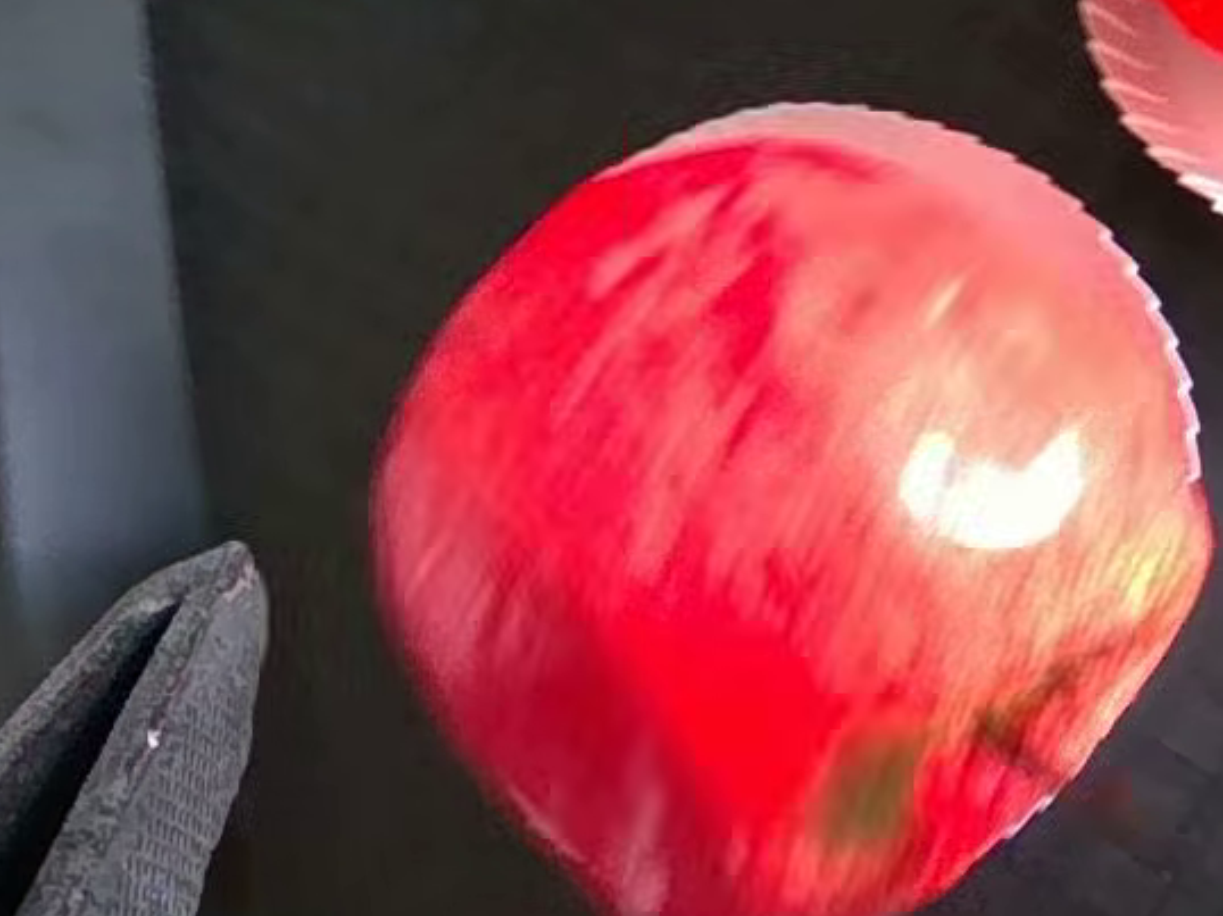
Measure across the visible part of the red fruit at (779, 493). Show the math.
Physical size ≈ 7.3 cm
Edge pixels: (530, 232), (1057, 785)
Size in the image = √((1057 - 530)² + (785 - 232)²) = 764 px
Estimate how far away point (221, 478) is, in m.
0.248
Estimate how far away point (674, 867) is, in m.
0.139
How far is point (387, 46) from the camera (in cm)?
24.3
